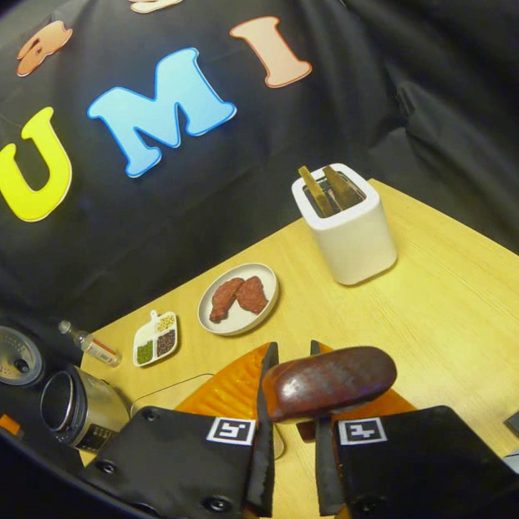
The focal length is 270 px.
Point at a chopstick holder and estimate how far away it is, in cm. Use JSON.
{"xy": [348, 233], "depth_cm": 41.2}
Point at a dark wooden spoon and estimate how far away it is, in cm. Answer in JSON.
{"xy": [328, 379], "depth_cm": 7.5}
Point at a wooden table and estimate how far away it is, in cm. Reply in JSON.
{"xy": [469, 329], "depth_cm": 30.0}
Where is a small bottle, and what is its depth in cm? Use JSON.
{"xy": [91, 343], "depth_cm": 49.8}
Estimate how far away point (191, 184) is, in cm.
75.0
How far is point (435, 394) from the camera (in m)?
0.248
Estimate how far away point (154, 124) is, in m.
0.656
